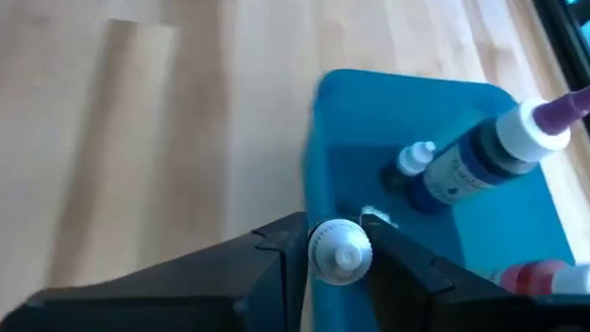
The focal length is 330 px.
camera to the point at (223,229) distance pls
Answer: The depth is 19.2 cm.
camera to the point at (409,251) distance pls
Answer: The depth is 7.6 cm.
camera to the point at (251,50) distance pls
Answer: The depth is 24.8 cm.
